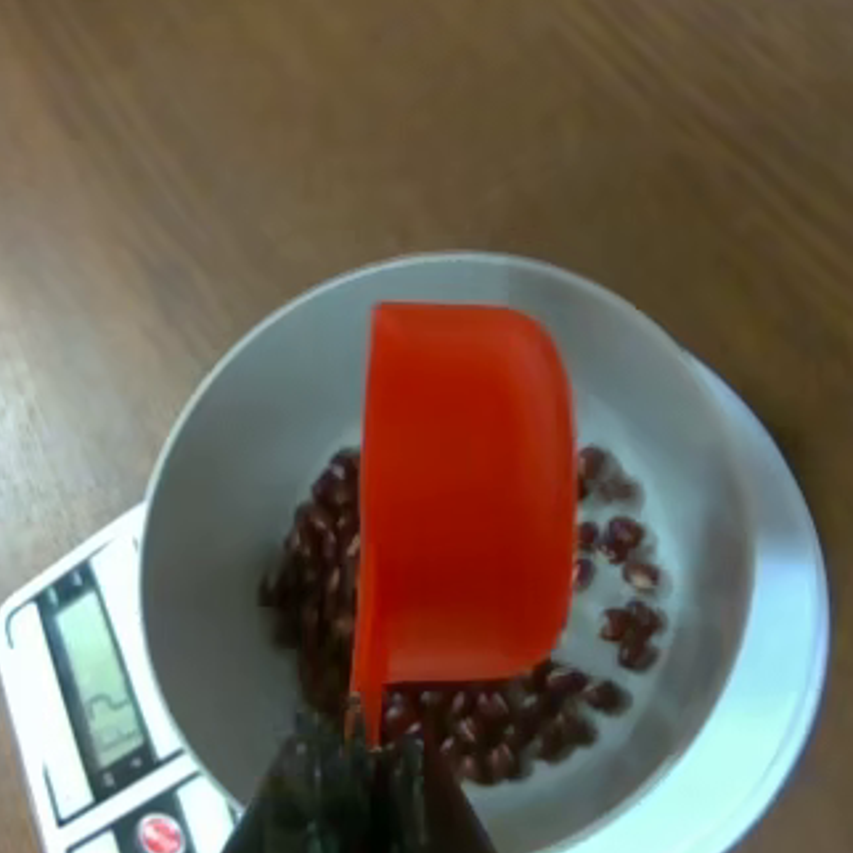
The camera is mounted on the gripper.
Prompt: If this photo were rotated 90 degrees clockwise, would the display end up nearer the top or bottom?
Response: Top

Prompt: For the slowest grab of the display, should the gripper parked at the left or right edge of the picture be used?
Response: Right

